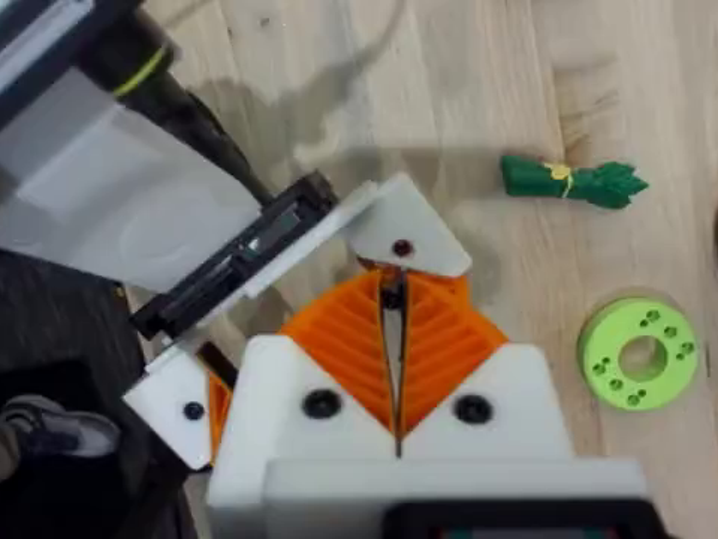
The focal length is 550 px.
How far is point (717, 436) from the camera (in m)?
0.453
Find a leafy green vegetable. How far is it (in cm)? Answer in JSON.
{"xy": [572, 180], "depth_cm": 39.5}
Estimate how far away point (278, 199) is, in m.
0.227
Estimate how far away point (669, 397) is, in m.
0.426
